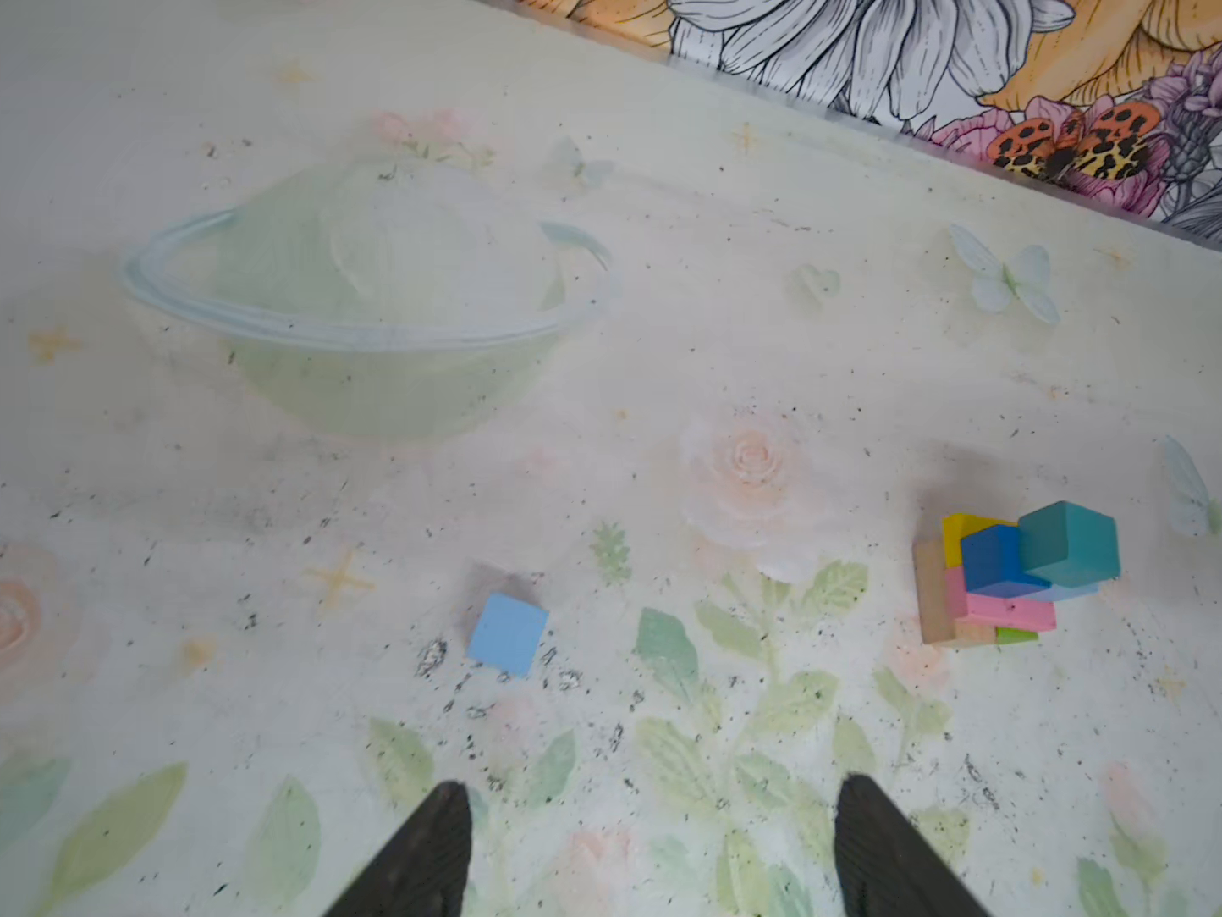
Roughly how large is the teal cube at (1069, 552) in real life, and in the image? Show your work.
Physical size ≈ 4.4 cm
Edge pixels: (1065, 502), (1072, 588)
Size in pixels = sqrt((1072 - 1065)^2 + (588 - 502)^2) = 86 px
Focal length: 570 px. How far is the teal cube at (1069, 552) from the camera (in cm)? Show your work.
Depth = focal length * physical size / size in pixels = 570 * 4.4 / 86 = 29.2 cm
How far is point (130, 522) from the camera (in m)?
0.274
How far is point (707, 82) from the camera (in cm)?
48.0
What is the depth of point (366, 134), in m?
0.380
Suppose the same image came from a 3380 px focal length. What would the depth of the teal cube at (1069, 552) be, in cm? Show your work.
Depth = focal length * physical size / size in pixels = 3380 * 4.4 / 86 = 172.9 cm
